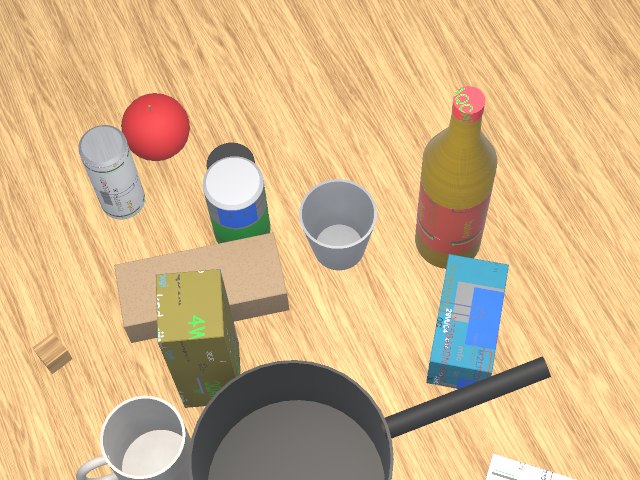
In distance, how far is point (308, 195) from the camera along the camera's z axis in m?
1.34

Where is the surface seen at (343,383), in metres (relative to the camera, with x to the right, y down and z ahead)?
(0.024, 0.146, 1.234)

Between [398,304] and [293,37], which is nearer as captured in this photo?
[398,304]

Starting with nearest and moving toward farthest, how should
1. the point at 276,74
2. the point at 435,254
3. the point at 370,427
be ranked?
the point at 370,427 < the point at 435,254 < the point at 276,74

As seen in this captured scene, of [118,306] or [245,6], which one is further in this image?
[245,6]

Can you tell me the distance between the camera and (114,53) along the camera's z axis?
1531 mm

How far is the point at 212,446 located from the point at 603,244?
1.645ft

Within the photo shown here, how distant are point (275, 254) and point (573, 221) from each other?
13.83 inches

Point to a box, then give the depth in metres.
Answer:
(240, 271), 1.340 metres

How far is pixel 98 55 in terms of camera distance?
5.020ft

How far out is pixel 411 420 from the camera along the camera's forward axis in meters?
1.19

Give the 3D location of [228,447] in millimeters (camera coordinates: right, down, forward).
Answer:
(-98, 222, 1303)

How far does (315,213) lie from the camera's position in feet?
4.51

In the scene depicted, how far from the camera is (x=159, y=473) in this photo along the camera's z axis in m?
1.18

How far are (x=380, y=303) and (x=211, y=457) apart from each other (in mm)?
257

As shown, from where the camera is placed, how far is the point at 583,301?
4.487 feet

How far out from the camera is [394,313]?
4.488 feet

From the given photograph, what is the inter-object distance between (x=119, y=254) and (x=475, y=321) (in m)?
0.42
